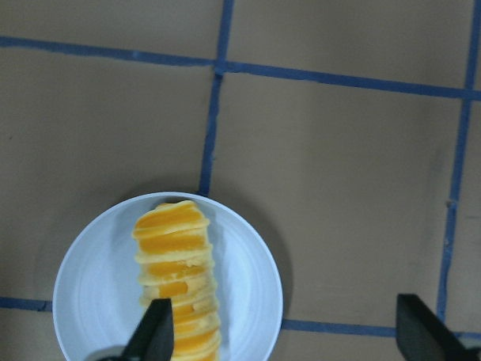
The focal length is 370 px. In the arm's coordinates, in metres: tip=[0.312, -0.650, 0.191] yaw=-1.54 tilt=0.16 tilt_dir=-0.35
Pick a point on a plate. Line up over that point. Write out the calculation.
Plate: pixel (97, 311)
Spot straight below the gripper: (259, 245)
Error right in the image ~ -0.153 m
Error up in the image ~ -0.061 m
Image right, in the arm's axes = (cos(yaw), sin(yaw)) = (cos(-1.54), sin(-1.54)) = (0.031, -1.000)
Image up, in the arm's axes = (-sin(yaw), cos(yaw)) = (1.000, 0.031)
Move = error right * image right + error up * image up = -0.153 * (0.031, -1.000) + (-0.061) * (1.000, 0.031) = (-0.066, 0.151) m
Target = tip + move = (0.312, -0.650) + (-0.066, 0.151) = (0.246, -0.499) m
Distance to move = sqrt((-0.066)**2 + 0.151**2) = 0.165 m
Already lined up (within 0.02 m)? 0.165 >= 0.02, so no
